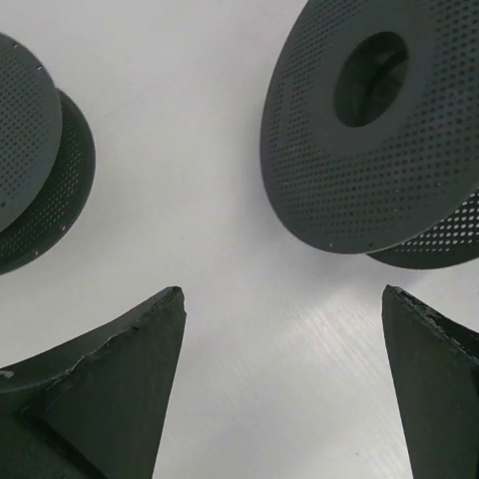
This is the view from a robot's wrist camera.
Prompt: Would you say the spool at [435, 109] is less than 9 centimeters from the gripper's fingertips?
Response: Nope

